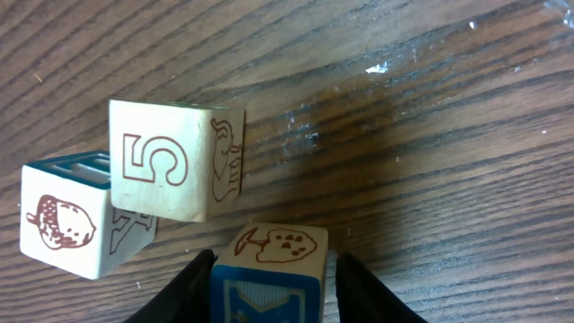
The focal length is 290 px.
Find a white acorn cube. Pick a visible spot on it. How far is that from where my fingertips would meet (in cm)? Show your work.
Where the fingertips would meet: at (283, 267), depth: about 9.5 cm
White acorn cube: at (82, 236), depth: about 8.7 cm
Ahead = object depth - fingertip depth = 8.7 - 9.5 = -0.8 cm
Right of the fingertips: about -6.0 cm
Down from the fingertips: about -1.2 cm
Total distance = sqrt(ahead^2 + right^2 + down^2) = sqrt((-0.8)^2 + (-6.0)^2 + (-1.2)^2) = 6.2 cm
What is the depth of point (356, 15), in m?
0.089
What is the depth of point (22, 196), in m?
0.089
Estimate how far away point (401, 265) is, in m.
0.100
